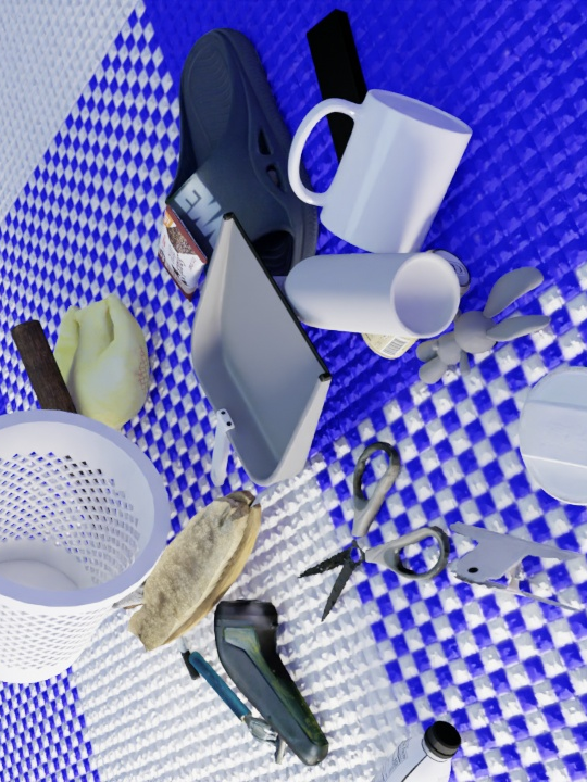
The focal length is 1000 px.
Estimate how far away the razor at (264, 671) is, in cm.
82.5
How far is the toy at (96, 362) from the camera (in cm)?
101.9
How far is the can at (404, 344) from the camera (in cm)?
68.9
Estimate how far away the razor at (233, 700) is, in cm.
89.0
